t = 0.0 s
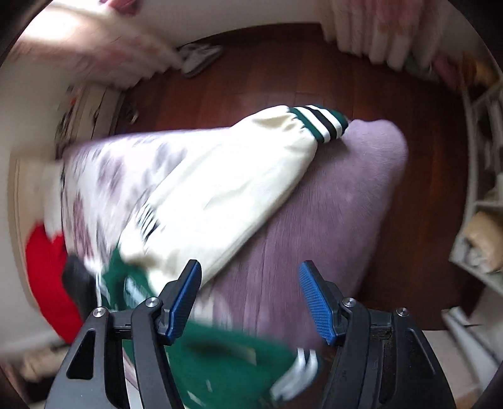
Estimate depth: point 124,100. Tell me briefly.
I'd estimate 110.7 cm.
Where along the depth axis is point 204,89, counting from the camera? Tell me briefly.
81.4 cm or so.
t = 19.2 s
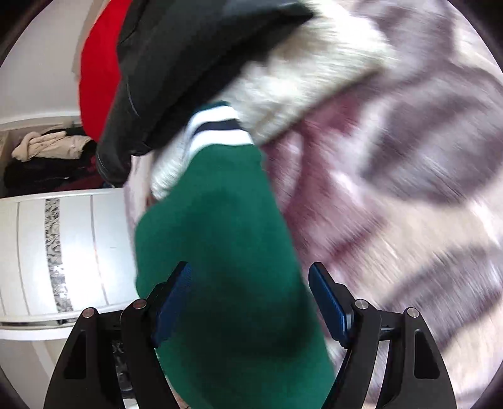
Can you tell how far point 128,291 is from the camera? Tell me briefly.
125.7 cm from the camera.
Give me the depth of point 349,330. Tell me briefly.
Somewhere near 6.3 cm.
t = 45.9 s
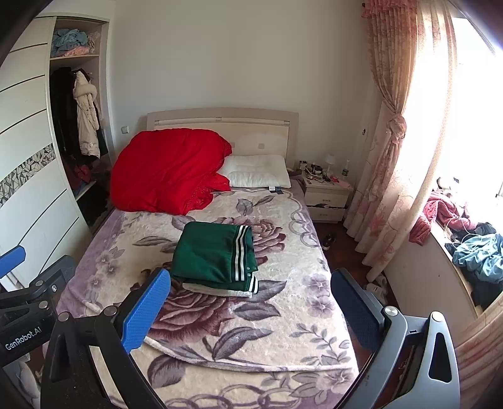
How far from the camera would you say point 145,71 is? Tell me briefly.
Looks like 129.3 cm.
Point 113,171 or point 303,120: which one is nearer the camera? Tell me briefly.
Point 113,171, I think.
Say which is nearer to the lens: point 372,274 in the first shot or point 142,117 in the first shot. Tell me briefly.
Going with point 372,274 in the first shot.
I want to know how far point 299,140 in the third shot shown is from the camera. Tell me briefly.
I'd estimate 186.3 cm.
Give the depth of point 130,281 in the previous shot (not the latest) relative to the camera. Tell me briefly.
128.8 cm.
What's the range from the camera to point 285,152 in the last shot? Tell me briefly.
The depth is 188.6 cm.
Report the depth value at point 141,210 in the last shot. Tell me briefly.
The depth is 121.5 cm.
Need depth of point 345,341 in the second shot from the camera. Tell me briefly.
Somewhere near 6.1 cm.
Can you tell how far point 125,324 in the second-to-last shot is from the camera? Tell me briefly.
I'd say 5.6 cm.
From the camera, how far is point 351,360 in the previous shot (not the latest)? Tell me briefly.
Roughly 4.3 cm from the viewpoint.
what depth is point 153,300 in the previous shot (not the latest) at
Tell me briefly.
The camera is 7.5 cm from point 153,300 in the previous shot (not the latest).
